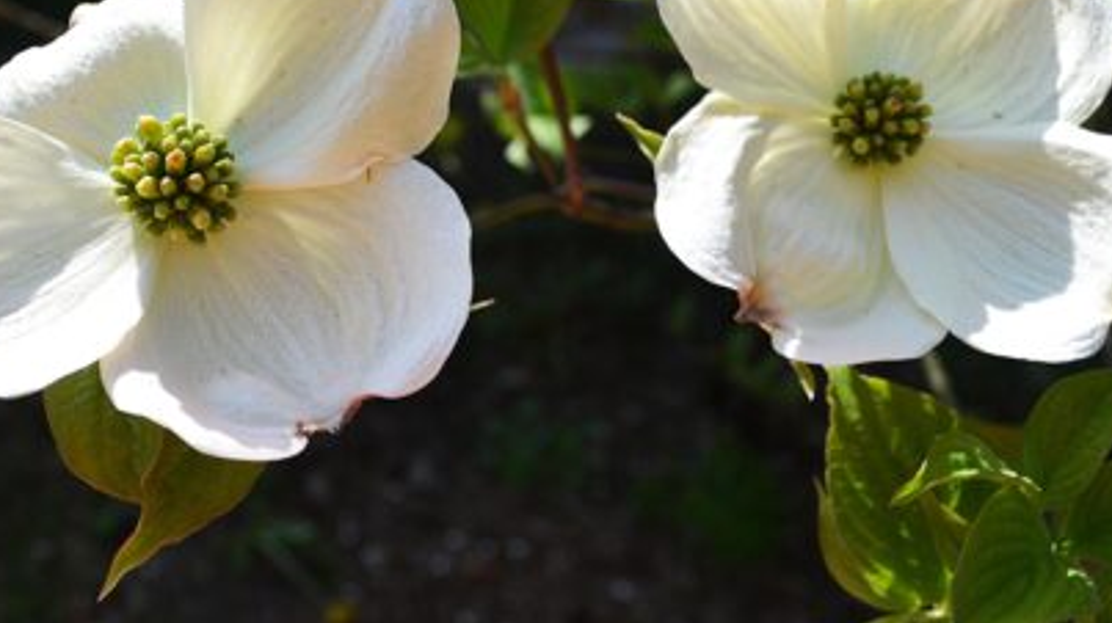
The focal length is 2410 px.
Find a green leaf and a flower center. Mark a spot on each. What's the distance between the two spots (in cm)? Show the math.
Green leaf: at (867, 489), depth ≈ 30.8 cm
Flower center: at (175, 177), depth ≈ 30.4 cm
Difference across the image ≈ 9.7 cm
Depth difference = 30.8 - 30.4 = 0.4 cm
Total distance = √(difference across the image² + depth difference²) = √(9.7² + 0.4²) = 9.7 cm
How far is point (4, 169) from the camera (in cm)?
30.3
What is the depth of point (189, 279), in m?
0.30
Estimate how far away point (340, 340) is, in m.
0.30
